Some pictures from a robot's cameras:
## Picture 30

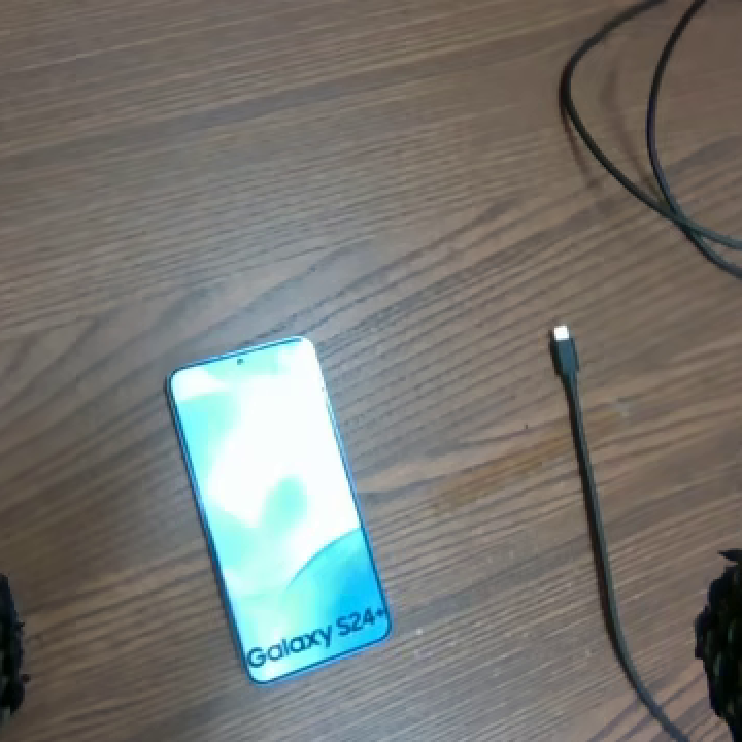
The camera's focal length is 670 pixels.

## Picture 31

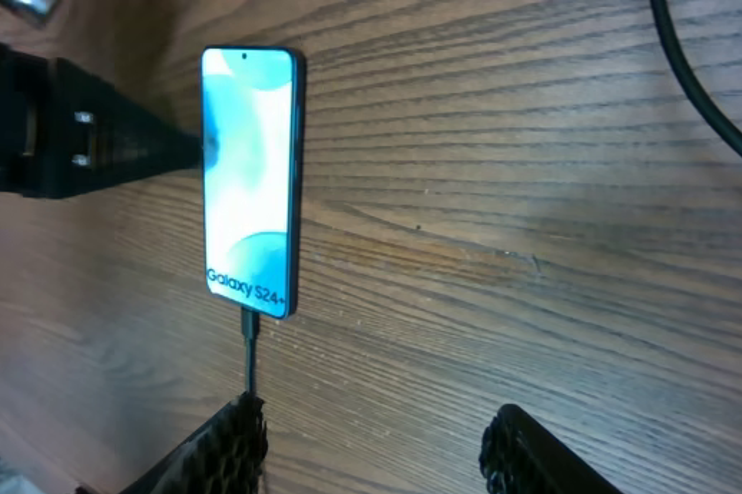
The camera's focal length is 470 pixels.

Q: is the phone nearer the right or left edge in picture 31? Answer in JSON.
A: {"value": "left"}
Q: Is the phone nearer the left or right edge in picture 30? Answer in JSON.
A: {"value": "left"}
